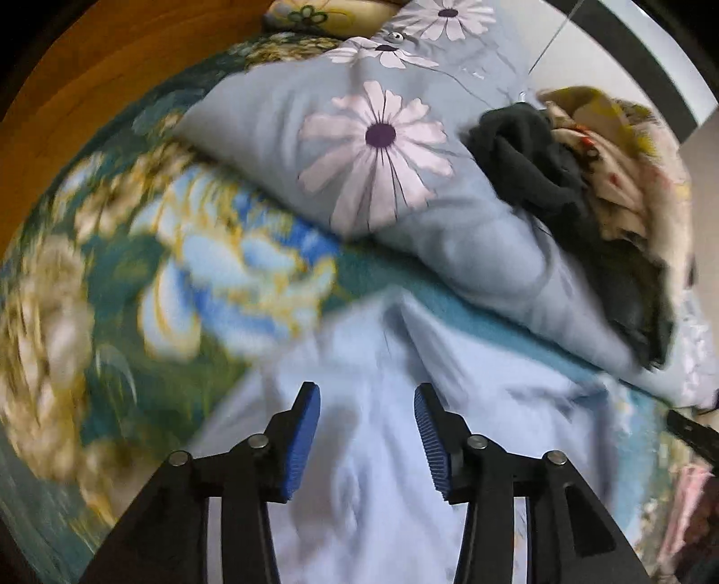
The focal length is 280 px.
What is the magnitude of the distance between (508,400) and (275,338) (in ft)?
0.651

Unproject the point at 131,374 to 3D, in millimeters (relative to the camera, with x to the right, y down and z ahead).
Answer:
(-170, 42, 144)

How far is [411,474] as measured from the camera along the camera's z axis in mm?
166

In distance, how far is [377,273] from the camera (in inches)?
8.77

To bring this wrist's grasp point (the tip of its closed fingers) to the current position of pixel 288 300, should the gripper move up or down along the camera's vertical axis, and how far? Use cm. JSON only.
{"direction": "up", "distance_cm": 4.6}

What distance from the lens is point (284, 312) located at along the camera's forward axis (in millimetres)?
194

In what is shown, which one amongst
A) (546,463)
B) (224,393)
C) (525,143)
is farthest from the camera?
(525,143)

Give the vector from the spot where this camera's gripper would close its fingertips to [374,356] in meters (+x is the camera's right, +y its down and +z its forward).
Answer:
(0.006, -0.007, 0.060)

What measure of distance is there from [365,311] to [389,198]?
0.273 feet

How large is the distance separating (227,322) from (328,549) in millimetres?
174

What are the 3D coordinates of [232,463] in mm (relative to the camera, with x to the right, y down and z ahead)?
(-39, 43, 65)

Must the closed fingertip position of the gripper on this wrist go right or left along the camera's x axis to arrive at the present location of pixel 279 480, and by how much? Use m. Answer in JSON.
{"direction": "left", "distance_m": 0.024}

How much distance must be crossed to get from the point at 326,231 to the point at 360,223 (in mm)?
37

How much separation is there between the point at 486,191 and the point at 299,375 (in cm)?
20.1

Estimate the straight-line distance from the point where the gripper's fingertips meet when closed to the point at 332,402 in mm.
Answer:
53

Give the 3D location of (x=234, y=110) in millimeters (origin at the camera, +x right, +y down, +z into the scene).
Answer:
(-116, -181, 172)

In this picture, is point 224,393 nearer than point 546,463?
No

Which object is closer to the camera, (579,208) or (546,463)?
(546,463)

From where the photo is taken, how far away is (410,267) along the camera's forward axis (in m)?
0.232

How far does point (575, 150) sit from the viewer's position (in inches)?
7.88

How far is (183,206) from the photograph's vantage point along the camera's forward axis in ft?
0.637

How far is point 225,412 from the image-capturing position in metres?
0.147

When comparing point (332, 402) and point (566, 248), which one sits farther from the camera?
point (566, 248)

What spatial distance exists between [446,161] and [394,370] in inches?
6.83

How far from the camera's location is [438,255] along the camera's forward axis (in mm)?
202

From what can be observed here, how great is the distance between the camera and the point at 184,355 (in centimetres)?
16.3

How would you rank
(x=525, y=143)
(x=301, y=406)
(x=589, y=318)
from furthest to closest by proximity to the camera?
(x=589, y=318)
(x=525, y=143)
(x=301, y=406)
